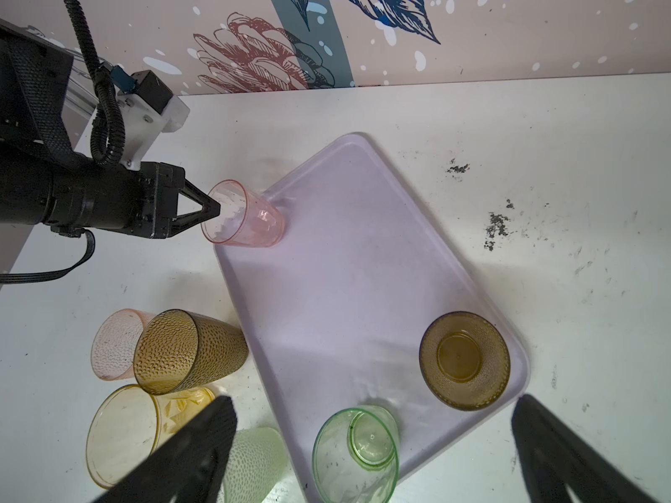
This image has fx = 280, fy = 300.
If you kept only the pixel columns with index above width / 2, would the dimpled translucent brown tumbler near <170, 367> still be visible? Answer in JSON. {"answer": "no"}
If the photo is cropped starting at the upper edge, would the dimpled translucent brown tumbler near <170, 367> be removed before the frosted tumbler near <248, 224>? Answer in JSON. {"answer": "no"}
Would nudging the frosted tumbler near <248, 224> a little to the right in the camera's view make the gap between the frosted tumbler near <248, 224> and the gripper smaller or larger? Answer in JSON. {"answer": "smaller"}
